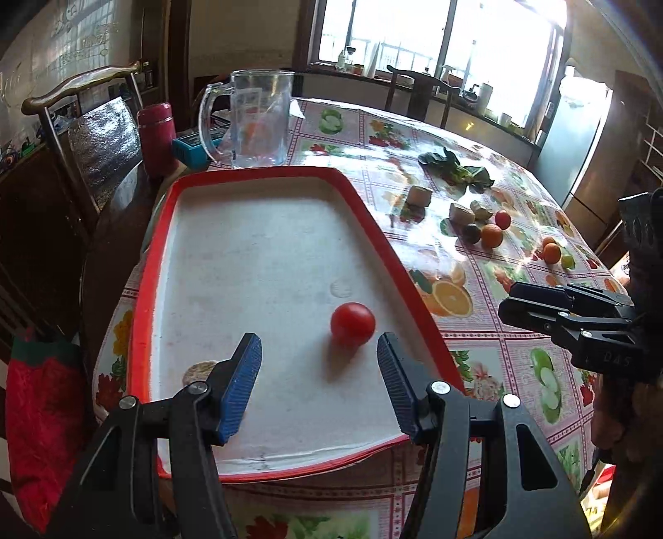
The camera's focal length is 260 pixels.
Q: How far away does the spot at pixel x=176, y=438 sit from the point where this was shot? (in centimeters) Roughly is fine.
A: 5
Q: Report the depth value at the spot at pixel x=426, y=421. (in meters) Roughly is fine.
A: 0.06
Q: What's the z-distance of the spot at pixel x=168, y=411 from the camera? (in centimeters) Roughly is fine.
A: 7
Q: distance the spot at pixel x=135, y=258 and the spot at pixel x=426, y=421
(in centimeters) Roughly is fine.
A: 31
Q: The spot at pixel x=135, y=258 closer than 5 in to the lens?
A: No.
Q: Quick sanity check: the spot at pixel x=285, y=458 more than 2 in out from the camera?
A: Yes.
